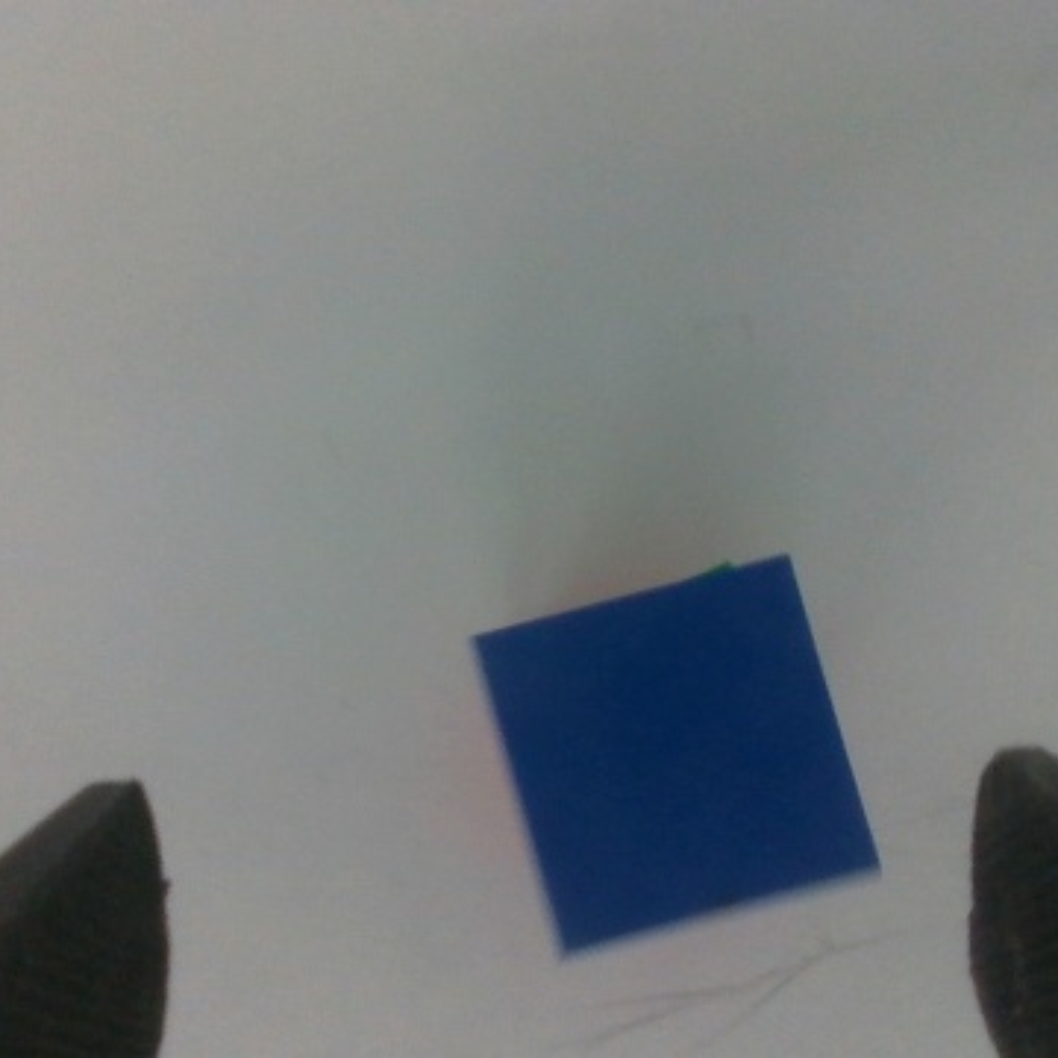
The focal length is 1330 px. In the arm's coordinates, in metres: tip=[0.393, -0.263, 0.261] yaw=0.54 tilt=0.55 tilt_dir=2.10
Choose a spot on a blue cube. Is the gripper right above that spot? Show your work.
Blue cube: pixel (671, 747)
Spot straight below the gripper: (576, 811)
Gap right in the image ~ 0.016 m
Gap up in the image ~ 0.009 m
Image right, in the arm's axes = (cos(yaw), sin(yaw)) = (cos(0.54), sin(0.54)) = (0.858, 0.514)
Image up, in the arm's axes = (-sin(yaw), cos(yaw)) = (-0.514, 0.858)
Move = gap right * image right + gap up * image up = 0.016 * (0.858, 0.514) + 0.009 * (-0.514, 0.858) = (0.009, 0.016) m
Goal = tip + move = (0.393, -0.263) + (0.009, 0.016) = (0.402, -0.247) m
Distance to move = sqrt(0.009**2 + 0.016**2) = 0.018 m
Lined up (within 0.02 m)? 0.018 < 0.02, so yes
